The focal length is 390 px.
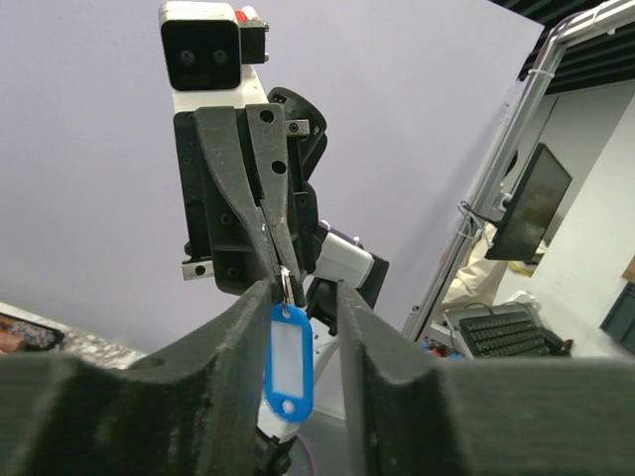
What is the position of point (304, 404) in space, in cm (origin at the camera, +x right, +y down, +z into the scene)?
(-0.6, 6.2, 14.8)

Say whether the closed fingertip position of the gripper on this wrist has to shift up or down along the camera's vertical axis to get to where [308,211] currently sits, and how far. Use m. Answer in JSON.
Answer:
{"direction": "up", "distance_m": 0.038}

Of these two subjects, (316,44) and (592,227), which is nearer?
(316,44)

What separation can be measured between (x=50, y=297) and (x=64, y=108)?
0.44 meters

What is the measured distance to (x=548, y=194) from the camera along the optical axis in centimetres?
75.1

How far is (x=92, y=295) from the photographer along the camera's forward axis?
90.8 cm

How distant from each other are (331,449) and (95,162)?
2.617ft

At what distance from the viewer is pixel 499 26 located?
73.6 centimetres

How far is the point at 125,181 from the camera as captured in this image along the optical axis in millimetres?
838

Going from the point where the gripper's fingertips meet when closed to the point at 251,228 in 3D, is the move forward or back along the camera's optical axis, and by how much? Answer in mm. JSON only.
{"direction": "forward", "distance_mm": 24}

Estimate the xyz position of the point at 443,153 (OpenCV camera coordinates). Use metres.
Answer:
(0.253, -0.185, 0.800)

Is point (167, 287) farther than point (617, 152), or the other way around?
point (617, 152)

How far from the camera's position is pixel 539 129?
13.746 ft

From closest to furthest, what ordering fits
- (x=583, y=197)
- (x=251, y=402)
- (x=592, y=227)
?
(x=251, y=402)
(x=592, y=227)
(x=583, y=197)

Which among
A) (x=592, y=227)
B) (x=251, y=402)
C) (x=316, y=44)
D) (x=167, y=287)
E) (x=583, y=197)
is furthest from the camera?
(x=583, y=197)

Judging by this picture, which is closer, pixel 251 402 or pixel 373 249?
pixel 251 402

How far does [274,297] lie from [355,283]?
0.39 m

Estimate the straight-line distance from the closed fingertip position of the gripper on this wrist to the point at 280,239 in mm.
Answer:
31

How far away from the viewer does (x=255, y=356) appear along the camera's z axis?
102 mm

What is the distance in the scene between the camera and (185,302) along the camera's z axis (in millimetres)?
906

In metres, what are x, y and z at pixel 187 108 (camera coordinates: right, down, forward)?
(-0.078, -0.078, 0.226)

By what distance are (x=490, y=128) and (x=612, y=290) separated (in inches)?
102.04

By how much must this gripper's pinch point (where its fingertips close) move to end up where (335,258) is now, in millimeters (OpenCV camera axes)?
(25, 0, 319)

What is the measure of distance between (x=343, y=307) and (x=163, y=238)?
832mm

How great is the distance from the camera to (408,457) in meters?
0.04

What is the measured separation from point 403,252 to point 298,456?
473 millimetres

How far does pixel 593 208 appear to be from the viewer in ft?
10.19
